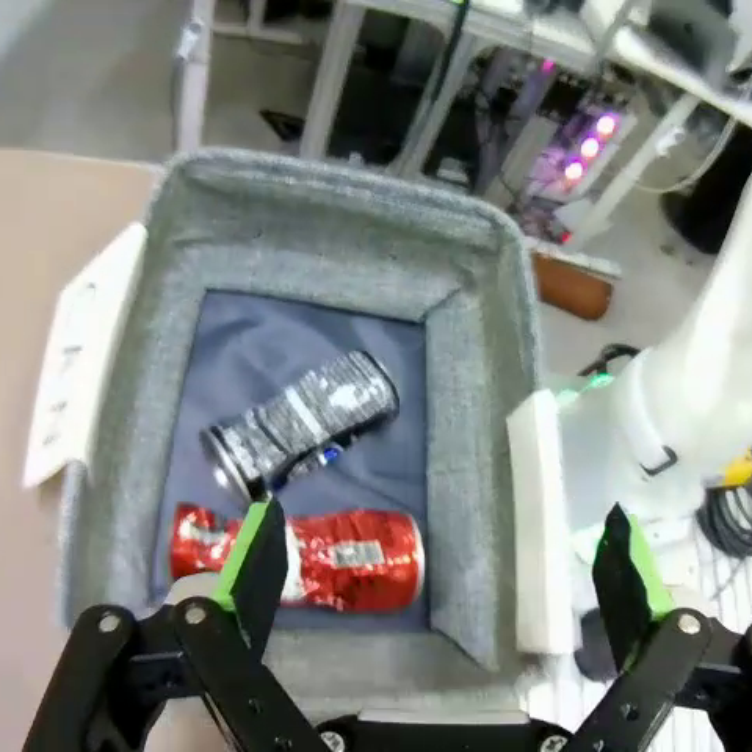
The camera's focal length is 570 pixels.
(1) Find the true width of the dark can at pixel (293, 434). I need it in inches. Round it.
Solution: My estimate is 2 inches.
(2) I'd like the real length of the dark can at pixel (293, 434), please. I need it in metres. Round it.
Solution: My estimate is 0.12 metres.
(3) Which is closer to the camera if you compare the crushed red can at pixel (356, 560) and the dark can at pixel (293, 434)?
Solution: Closer: the crushed red can
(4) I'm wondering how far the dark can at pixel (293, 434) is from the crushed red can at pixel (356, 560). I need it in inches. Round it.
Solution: Approximately 3 inches.
